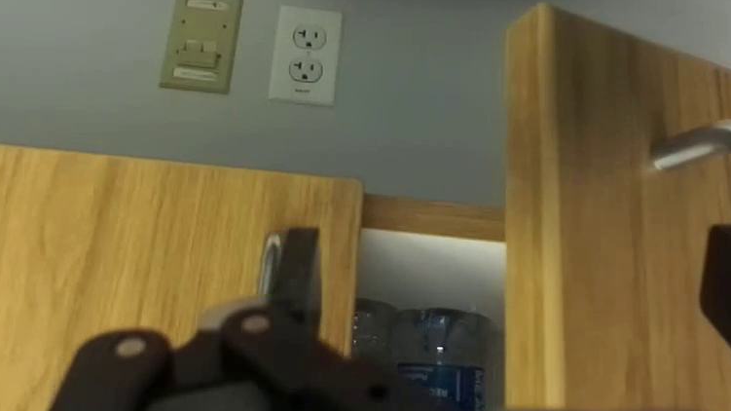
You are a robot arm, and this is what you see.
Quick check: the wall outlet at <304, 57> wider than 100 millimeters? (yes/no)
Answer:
no
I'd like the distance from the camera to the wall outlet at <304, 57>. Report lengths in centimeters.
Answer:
75.2 centimeters
